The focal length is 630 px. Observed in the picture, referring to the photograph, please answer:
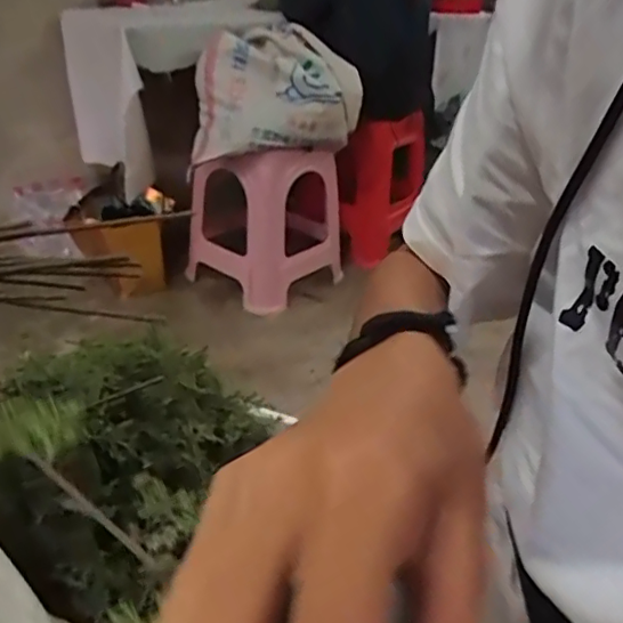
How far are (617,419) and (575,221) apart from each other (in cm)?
9.6

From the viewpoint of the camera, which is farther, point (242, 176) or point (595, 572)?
point (242, 176)

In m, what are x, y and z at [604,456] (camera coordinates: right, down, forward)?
(0.142, 0.071, 0.309)

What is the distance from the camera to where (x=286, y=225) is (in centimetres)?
187.3

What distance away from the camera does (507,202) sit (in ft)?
1.02

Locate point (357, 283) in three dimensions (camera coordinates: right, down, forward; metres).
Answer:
(0.151, -0.091, 2.075)

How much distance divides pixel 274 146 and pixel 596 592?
1.57m

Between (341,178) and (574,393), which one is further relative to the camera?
(341,178)

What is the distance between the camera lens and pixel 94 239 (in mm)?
2067

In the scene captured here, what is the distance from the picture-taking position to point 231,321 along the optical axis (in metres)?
1.82

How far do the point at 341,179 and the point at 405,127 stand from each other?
295 millimetres

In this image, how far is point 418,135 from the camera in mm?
2153

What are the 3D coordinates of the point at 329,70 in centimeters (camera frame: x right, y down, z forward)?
(4.8, -66.0, 173.6)

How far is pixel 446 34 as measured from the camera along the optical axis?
87.63 inches

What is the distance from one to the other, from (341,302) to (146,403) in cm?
126.1

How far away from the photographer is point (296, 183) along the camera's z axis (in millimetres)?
1853

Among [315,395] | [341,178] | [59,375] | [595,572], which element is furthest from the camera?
[341,178]

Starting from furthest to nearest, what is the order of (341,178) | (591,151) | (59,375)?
(341,178), (59,375), (591,151)

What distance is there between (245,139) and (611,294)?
1.49m

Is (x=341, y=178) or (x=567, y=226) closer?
(x=567, y=226)

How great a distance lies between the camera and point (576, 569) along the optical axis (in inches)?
12.20

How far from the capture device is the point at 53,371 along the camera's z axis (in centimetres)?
77.3

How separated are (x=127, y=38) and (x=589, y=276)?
159.1cm
